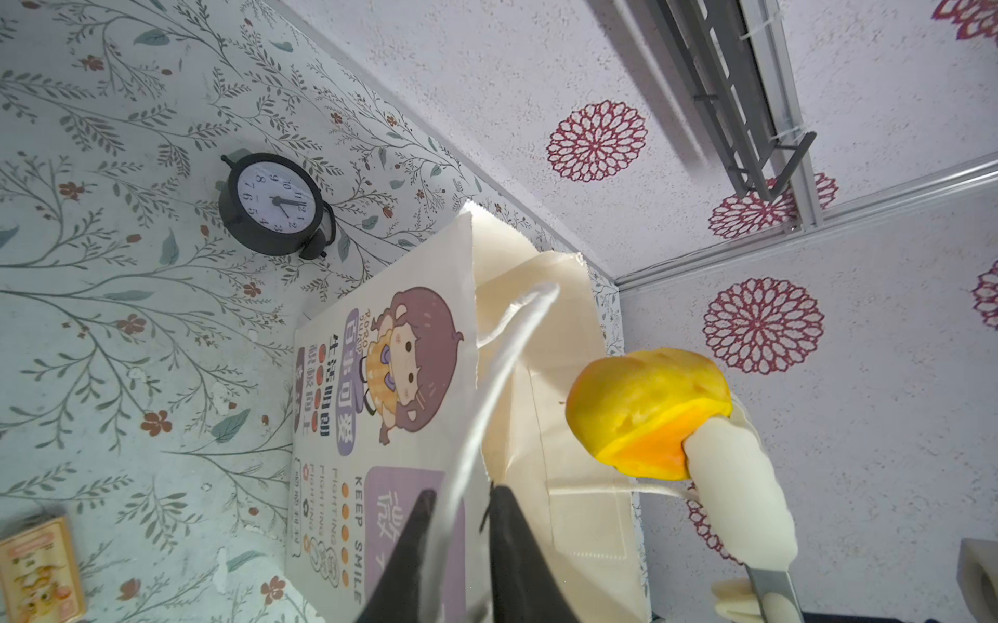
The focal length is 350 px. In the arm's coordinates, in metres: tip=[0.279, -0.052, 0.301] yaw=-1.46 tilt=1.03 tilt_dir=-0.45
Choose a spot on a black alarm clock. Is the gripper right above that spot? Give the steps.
Black alarm clock: at (272, 204)
Going straight down, the gripper lands at: (236, 467)
Gap right in the image ≈ -0.018 m (measured parallel to the ground, though from here the point appears right of the landing spot)
Gap up in the image ≈ 0.226 m
Image right, in the arm's axes = (cos(yaw), sin(yaw)) = (cos(-1.46), sin(-1.46)) = (0.111, -0.994)
Image up, in the arm's axes = (-sin(yaw), cos(yaw)) = (0.994, 0.111)
Move = gap right × image right + gap up × image up = -0.018 × (0.111, -0.994) + 0.226 × (0.994, 0.111) = (0.223, 0.043) m
Target = tip + move = (0.279, -0.052) + (0.223, 0.043) = (0.502, -0.009) m
Distance to move = √(0.223² + 0.043²) = 0.227 m
Lined up (within 0.02 m)? 0.227 ≥ 0.02, so no
